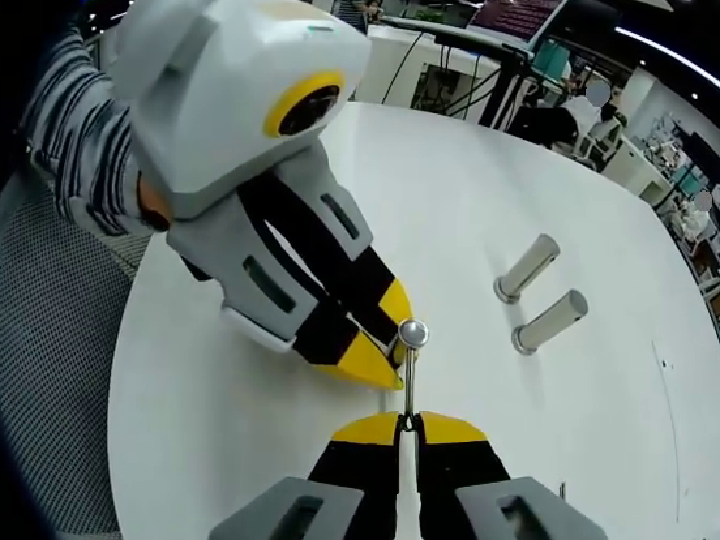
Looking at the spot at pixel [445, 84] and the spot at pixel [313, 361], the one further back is the spot at pixel [445, 84].
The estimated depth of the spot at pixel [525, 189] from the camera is 12.7 in.
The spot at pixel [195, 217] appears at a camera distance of 3.4 in.
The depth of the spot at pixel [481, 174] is 12.6 in.
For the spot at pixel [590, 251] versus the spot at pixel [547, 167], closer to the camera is the spot at pixel [590, 251].
